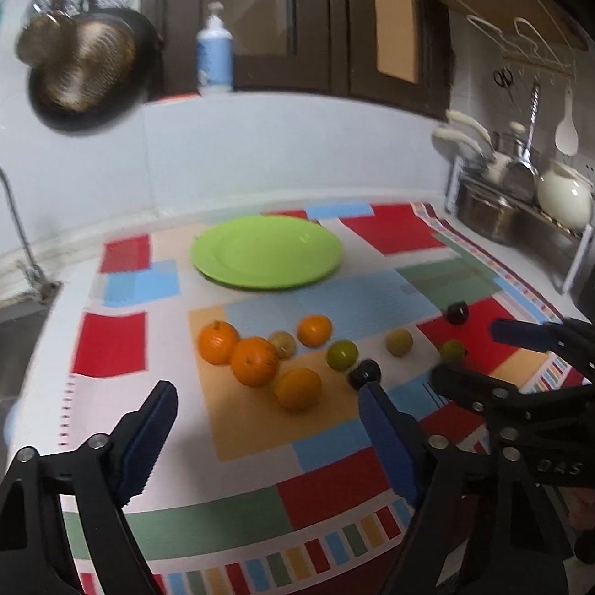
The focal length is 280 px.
Suppose a lens blur is added that grows stronger with distance from the camera. Which of the soap bottle at column 208, row 79 or the dark round fruit at column 366, row 372 would be less blurred? Answer: the dark round fruit
After a pan to centre the soap bottle at column 208, row 79 that goes twice as far as needed, on which side of centre does the soap bottle at column 208, row 79 end up, left or right? Answer: right
Suppose the dark round fruit at column 366, row 372 leans over sideways onto the soap bottle at column 208, row 79. Which side of the dark round fruit at column 366, row 372 should be propped, left or right, camera's view? Answer: left
From the viewpoint of someone looking back toward the camera, is the dark round fruit at column 366, row 372 right of the orange at column 254, row 360? Answer: no
